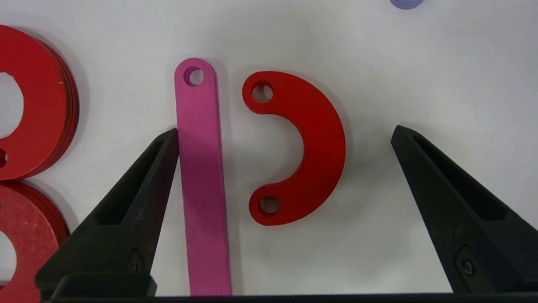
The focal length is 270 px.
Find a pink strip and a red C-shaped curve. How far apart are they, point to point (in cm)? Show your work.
Pink strip: at (202, 180), depth ≈ 12.5 cm
Red C-shaped curve: at (309, 145), depth ≈ 12.1 cm
Gap in the image plane ≈ 5.1 cm
Depth gap = 12.5 - 12.1 = 0.4 cm
Straight-line distance = sqrt(gap in the image plane^2 + depth gap^2) = sqrt(5.1^2 + 0.4^2) = 5.1 cm
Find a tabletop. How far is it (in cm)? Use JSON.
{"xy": [420, 62], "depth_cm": 12.9}
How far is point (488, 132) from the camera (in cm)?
12.8
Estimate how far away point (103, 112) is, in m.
0.13
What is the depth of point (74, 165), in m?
0.13
